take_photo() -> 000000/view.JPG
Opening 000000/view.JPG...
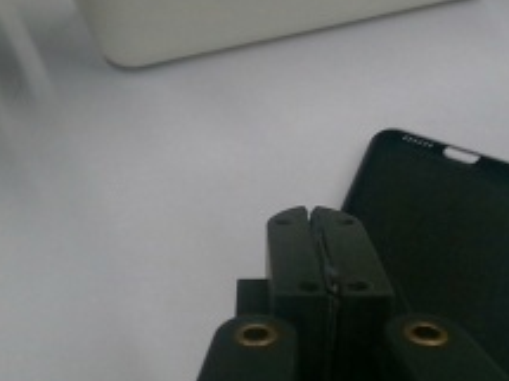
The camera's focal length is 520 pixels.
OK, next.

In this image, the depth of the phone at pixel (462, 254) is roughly 7.9 inches.
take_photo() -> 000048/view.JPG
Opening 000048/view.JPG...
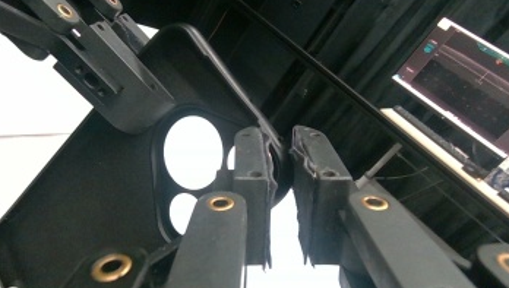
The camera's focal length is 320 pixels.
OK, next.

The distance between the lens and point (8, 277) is 5.8 inches.
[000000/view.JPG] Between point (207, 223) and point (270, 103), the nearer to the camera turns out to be point (207, 223).
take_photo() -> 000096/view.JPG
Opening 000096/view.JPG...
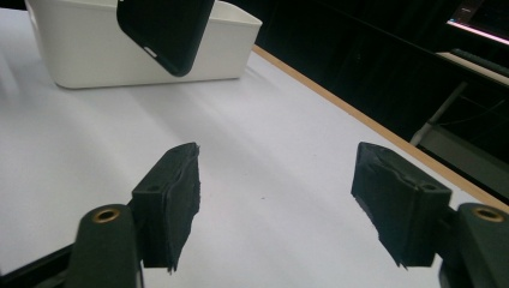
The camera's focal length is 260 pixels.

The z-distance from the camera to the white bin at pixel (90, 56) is 10.8 inches.
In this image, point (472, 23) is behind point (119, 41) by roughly 38.4 inches.
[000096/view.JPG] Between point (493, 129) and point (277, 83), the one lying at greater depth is point (493, 129).
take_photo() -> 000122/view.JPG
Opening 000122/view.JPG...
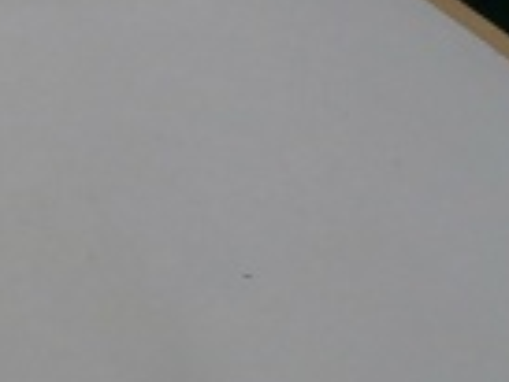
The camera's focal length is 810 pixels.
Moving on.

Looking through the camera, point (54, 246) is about 9.0 inches away.
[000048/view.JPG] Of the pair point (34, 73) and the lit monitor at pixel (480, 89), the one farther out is the lit monitor at pixel (480, 89).
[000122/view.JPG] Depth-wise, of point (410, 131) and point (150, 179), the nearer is point (150, 179).
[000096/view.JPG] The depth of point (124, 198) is 8.0 inches.
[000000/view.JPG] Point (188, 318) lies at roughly 7.1 inches from the camera.
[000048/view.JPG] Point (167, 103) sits 4.8 inches from the camera.
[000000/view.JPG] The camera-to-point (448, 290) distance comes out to 7.4 inches.
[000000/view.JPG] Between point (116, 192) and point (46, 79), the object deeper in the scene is point (46, 79).
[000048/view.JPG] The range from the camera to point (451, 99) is 57.4 inches.
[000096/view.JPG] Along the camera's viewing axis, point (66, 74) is 10.7 inches out.
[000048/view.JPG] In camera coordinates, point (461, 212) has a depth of 68.9 inches.
